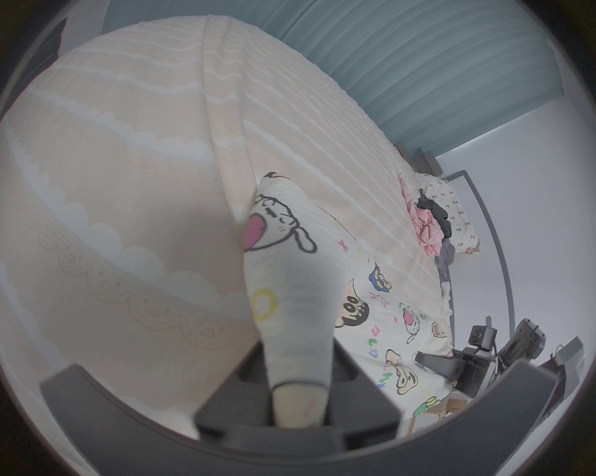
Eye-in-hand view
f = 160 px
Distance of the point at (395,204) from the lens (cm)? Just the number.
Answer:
46.0
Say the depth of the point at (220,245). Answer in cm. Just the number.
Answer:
11.8
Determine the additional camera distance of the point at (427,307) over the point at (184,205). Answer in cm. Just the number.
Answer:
31.4
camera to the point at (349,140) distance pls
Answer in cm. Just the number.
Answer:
39.7
